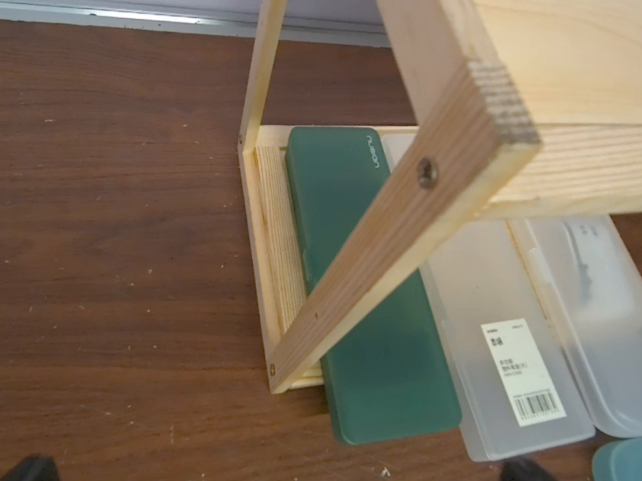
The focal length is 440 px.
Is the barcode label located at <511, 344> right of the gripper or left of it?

Looks like right.

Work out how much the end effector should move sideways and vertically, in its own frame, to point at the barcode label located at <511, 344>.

You'd move 143 mm to the right and 103 mm down.

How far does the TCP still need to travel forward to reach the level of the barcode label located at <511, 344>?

That'd be 144 mm.

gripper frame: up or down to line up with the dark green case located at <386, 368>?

Move the gripper down.

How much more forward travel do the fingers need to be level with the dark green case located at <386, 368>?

About 122 mm.

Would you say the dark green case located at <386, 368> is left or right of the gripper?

Right!

